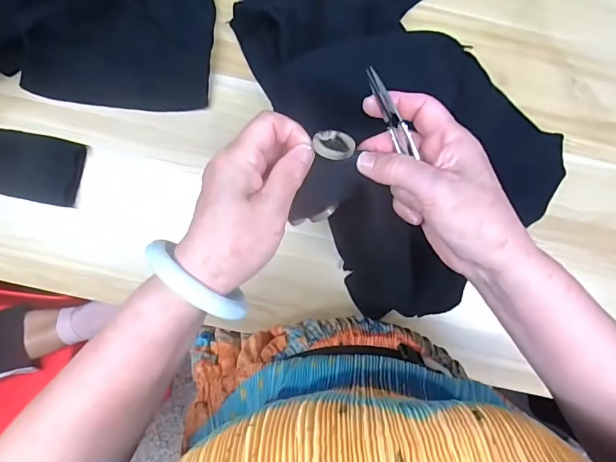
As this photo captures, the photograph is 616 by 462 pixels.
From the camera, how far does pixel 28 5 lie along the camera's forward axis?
0.469 m

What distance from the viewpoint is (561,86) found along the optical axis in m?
0.555

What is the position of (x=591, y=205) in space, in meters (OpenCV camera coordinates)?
(0.386, -0.035, 0.594)

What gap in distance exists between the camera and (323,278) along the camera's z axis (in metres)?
0.550

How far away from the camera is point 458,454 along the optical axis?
193 millimetres

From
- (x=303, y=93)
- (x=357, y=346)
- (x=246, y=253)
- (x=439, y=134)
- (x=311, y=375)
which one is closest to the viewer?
(x=246, y=253)

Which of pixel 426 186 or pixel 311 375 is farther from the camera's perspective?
pixel 311 375

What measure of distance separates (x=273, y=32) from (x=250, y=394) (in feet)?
1.272

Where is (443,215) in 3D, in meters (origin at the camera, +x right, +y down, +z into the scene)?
(0.077, -0.009, 0.249)

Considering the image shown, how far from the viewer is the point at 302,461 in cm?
19.0

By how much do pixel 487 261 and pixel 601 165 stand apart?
0.445 m

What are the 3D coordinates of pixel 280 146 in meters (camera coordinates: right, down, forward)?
(-0.017, -0.053, 0.273)

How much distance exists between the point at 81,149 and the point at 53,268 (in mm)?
157

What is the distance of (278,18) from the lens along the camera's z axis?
0.470 m

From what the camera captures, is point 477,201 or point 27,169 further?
point 27,169

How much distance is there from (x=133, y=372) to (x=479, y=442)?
180 mm

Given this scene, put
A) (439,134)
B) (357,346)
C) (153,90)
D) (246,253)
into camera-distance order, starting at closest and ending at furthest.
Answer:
(246,253) → (439,134) → (357,346) → (153,90)

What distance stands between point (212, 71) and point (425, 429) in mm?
471

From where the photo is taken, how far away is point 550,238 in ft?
1.864

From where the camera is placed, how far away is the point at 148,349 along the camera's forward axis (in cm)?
23.7

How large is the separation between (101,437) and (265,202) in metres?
0.164

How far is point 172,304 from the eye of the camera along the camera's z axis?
23.1 centimetres

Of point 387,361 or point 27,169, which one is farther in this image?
point 27,169
